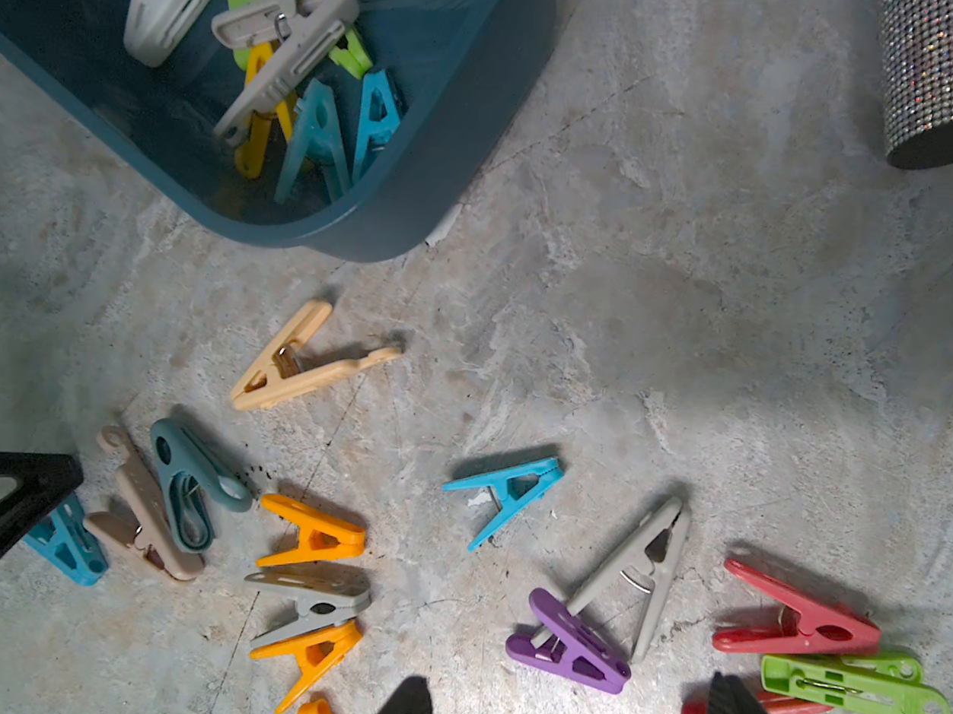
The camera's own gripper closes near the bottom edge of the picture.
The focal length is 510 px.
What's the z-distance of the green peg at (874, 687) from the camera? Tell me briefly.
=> 172 millimeters.
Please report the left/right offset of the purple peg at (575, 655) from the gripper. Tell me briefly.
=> I'd say 7 millimeters right.
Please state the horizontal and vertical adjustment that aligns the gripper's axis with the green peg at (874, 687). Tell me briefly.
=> The gripper should go 107 millimeters right and 65 millimeters down.
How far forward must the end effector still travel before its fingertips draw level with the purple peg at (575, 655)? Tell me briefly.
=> Estimated 75 millimeters.
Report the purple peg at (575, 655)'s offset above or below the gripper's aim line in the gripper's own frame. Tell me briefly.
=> Move the gripper 76 millimeters down.
